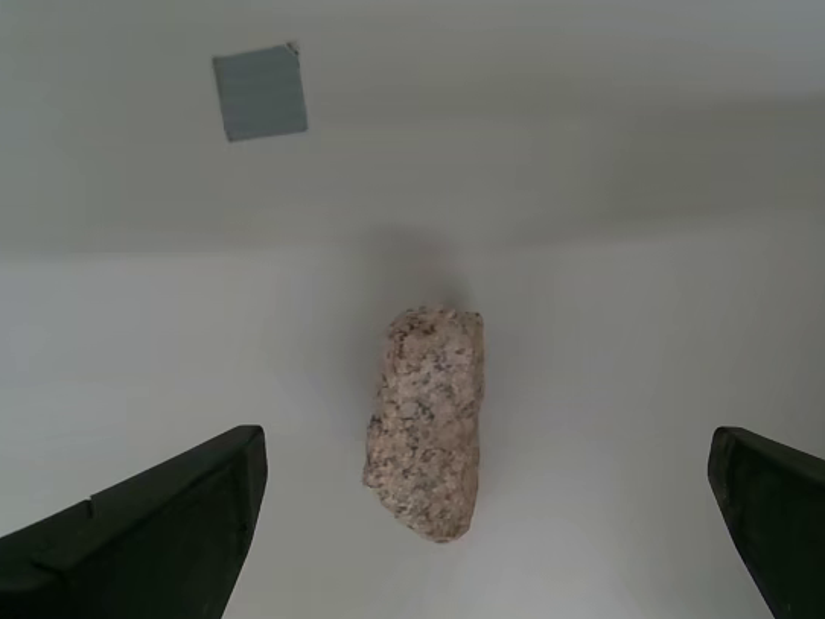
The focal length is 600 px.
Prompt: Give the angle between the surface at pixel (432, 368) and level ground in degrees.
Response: 27 deg

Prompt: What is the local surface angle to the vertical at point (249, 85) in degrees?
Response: 90 deg

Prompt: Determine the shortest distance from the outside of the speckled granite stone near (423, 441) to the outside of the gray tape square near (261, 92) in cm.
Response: 5.9 centimetres

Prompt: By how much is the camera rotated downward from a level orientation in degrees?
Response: 85 deg

